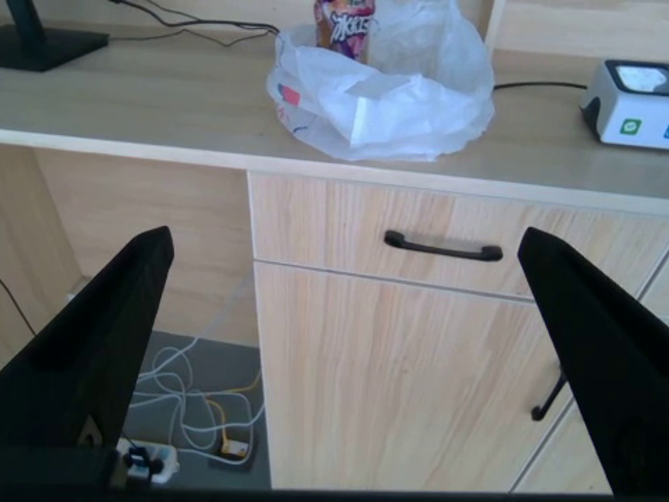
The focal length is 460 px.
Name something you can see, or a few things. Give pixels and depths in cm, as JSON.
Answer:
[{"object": "black handle", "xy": [441, 250], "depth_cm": 45.9}]

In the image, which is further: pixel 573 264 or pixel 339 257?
pixel 339 257

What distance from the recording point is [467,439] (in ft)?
2.188

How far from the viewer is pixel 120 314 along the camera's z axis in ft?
0.298

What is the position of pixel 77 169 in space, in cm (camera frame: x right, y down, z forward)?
(-57.0, -18.0, 100.1)

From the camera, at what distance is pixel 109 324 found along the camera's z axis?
0.288 ft

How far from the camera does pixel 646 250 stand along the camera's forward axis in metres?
0.440

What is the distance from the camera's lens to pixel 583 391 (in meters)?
0.103

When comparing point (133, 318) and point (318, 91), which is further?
point (318, 91)

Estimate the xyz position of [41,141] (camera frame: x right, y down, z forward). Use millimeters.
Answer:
(-307, -114, 471)

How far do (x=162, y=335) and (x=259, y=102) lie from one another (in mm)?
976

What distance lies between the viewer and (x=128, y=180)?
0.998m

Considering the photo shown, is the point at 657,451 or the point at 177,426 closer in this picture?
the point at 657,451

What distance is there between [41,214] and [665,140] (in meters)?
1.168

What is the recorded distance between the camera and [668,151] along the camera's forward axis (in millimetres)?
486

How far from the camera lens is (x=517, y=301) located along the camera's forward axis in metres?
0.502

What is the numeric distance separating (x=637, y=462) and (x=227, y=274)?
109.6cm

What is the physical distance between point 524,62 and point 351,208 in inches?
16.99
